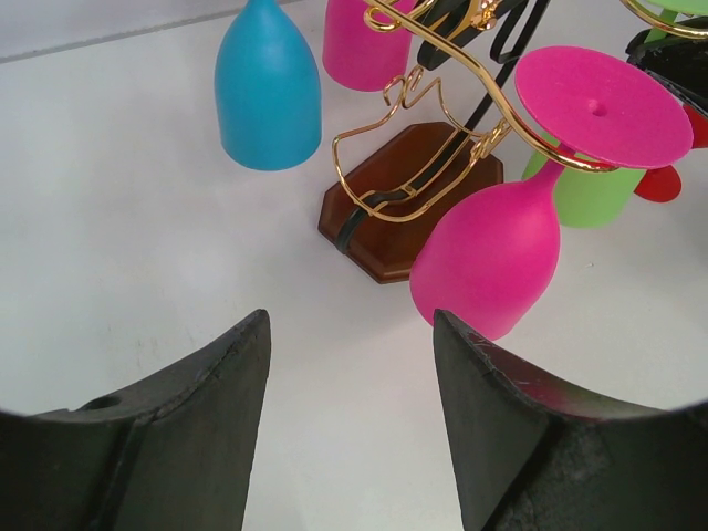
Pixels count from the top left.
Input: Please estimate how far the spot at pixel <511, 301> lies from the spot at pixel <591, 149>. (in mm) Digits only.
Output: 114
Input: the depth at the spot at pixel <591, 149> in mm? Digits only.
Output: 158
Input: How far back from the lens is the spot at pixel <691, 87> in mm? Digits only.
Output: 254
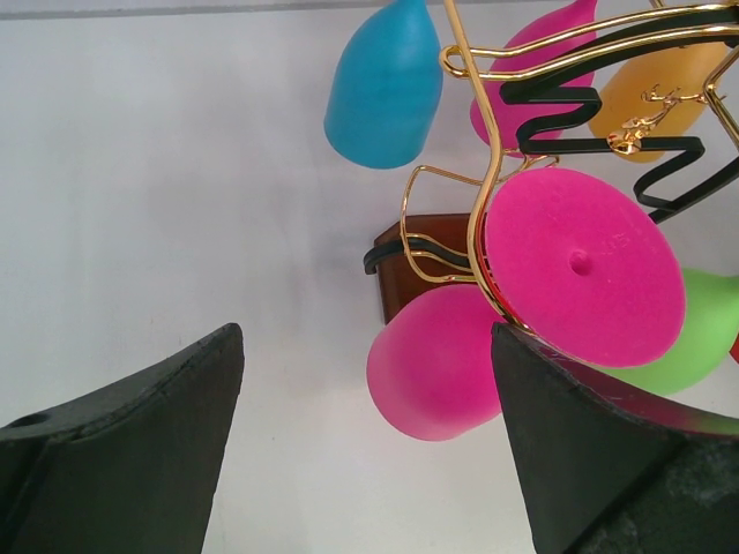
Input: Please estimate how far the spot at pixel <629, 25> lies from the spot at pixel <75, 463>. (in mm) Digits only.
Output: 251
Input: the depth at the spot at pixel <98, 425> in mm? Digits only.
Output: 71
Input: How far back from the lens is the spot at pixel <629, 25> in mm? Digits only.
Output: 200
